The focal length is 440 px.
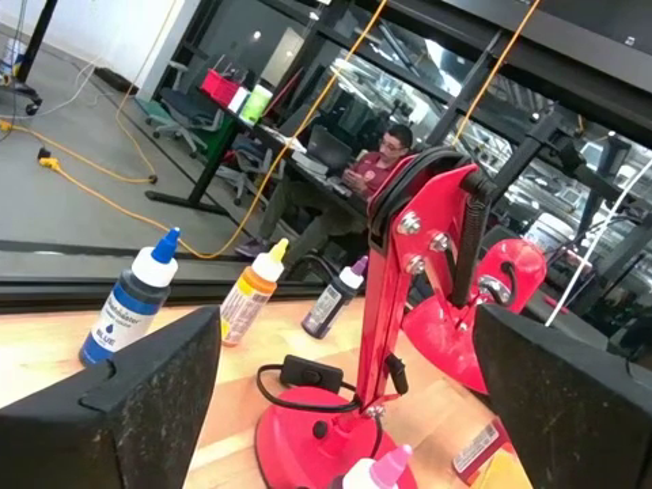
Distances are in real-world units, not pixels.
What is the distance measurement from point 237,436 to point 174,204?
2707 mm

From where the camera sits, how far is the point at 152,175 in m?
3.024

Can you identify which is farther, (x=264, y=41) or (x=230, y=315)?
(x=264, y=41)

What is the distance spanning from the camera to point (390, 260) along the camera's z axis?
185 millimetres

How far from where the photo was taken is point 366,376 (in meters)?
0.288

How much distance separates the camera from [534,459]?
0.083 meters

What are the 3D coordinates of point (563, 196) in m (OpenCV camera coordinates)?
(1.513, -0.308, 2.903)

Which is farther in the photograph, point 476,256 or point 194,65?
point 194,65

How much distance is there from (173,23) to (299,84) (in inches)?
47.06

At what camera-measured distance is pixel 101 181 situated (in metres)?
2.557

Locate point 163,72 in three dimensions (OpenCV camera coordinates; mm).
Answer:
(-1360, -1437, 3598)

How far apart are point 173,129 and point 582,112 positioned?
2.832 m

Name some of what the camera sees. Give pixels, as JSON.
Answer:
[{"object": "seated person", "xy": [378, 160]}]

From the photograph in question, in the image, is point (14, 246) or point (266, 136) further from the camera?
point (266, 136)

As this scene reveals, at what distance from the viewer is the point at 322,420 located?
0.363m

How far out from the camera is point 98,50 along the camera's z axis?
3481 mm

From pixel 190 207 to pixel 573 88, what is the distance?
7.390 feet

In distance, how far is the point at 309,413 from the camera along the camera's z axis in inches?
14.23
